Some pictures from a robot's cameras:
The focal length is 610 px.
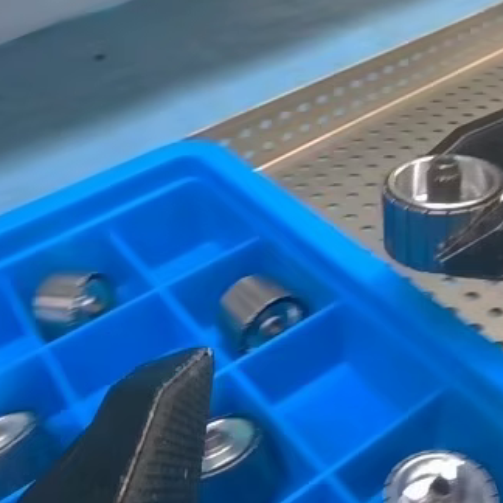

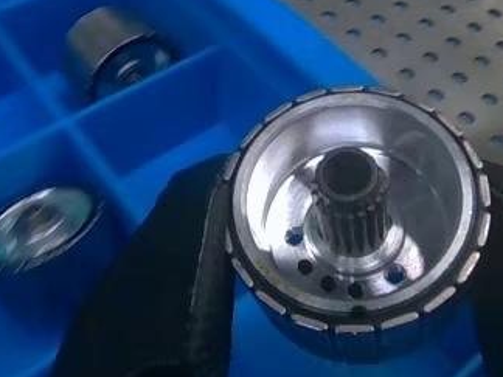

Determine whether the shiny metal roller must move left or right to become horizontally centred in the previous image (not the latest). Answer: Left
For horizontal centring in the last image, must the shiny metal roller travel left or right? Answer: Left
